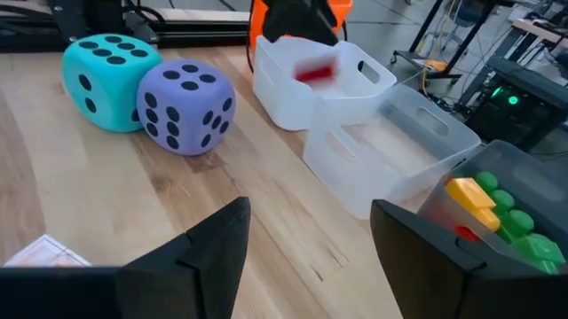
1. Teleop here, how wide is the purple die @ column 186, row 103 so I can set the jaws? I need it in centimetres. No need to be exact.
10 centimetres
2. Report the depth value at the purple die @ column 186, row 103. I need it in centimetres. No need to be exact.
28 centimetres
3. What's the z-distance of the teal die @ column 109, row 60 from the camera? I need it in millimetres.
285 millimetres
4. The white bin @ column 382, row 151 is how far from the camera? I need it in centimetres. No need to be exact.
44 centimetres
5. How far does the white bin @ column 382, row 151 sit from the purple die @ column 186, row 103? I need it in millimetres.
292 millimetres
